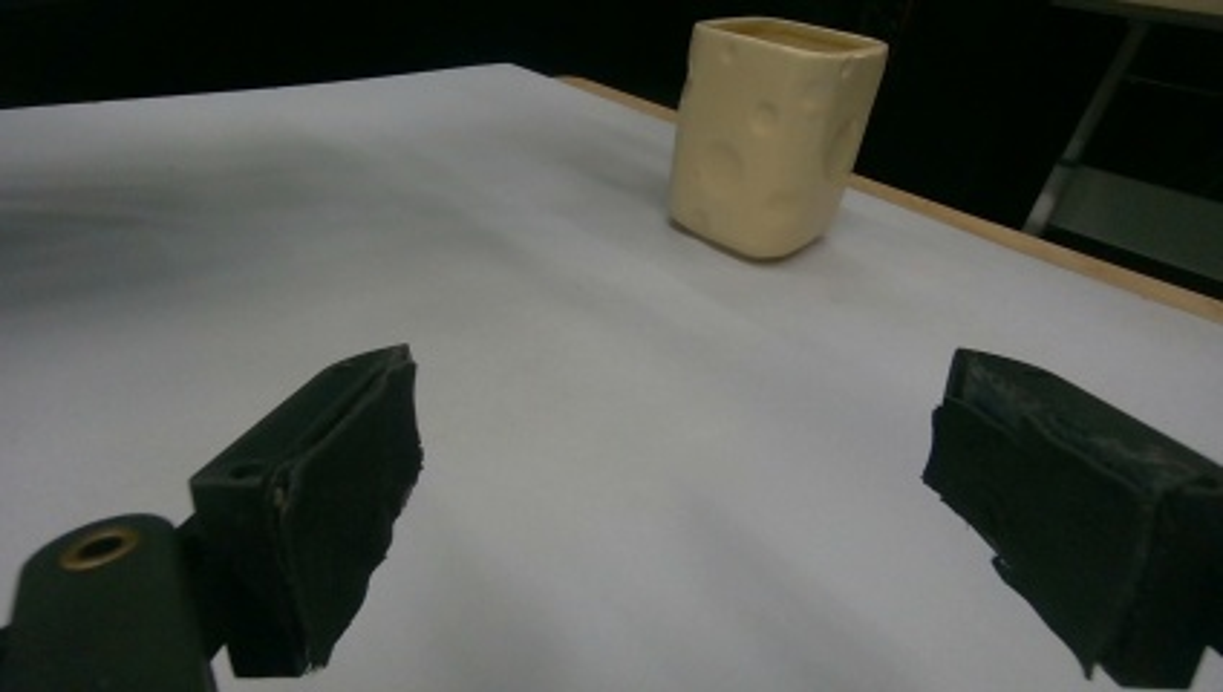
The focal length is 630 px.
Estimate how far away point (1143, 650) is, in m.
0.06
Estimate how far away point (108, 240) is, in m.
0.31
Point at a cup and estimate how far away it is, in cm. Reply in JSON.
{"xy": [777, 134], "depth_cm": 30.4}
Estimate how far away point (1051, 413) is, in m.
0.07
